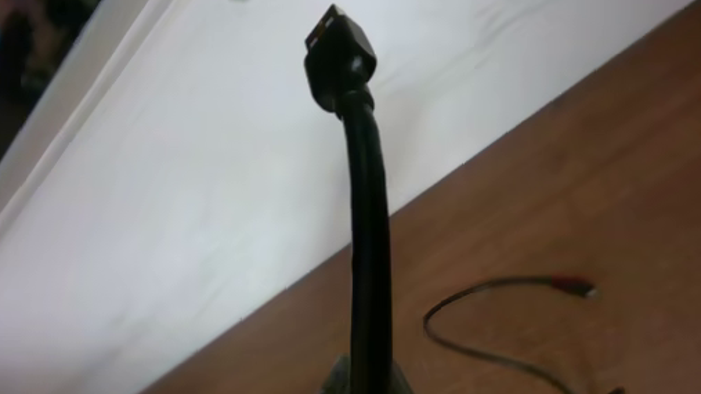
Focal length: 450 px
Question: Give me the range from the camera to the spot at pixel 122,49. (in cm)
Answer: 36.8 cm

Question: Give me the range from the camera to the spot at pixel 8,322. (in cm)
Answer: 62.2 cm

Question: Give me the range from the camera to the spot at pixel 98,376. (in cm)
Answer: 81.5 cm

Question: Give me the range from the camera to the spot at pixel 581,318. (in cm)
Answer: 40.5 cm

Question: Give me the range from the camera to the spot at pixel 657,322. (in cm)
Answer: 36.2 cm

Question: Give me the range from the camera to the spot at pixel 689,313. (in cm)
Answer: 35.0 cm

